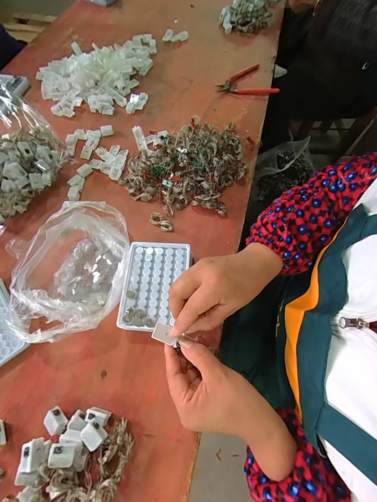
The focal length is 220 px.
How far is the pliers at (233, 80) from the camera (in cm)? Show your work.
Edges: (216, 87), (279, 90)
True size parallel to the image plane: about 15.9 cm
Size in the image = sqrt((279 - 216)^2 + (90 - 87)^2) = 63 px
Distance = focal length * true size / size in the image = 220 * 15.9 / 63 = 55.5 cm
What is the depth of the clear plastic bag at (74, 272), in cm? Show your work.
Edges: (67, 201), (67, 337)
True size parallel to the image plane: about 20.8 cm
Size in the image = 337 - 201 = 136 px
Distance = focal length * true size / size in the image = 220 * 20.8 / 136 = 33.6 cm
